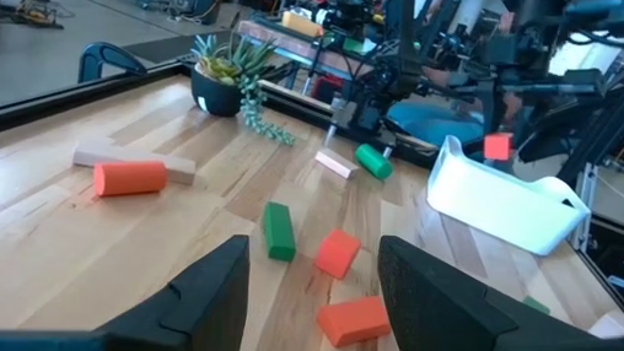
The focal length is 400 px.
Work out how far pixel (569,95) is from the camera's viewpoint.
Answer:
approx. 0.512 m
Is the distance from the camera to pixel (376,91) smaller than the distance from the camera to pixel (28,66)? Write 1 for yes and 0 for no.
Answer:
1
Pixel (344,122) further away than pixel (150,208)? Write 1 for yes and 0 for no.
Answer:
1
